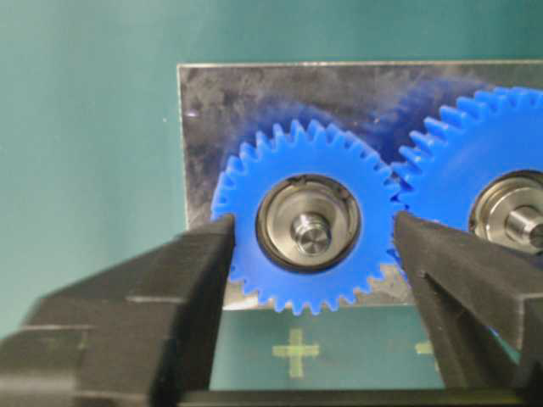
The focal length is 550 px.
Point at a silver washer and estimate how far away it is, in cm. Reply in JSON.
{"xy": [308, 222], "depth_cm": 17.2}
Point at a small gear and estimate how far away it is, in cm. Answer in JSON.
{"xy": [308, 194], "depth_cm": 18.0}
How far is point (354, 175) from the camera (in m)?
0.178
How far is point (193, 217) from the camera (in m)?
0.222
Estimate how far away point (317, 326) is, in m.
0.264
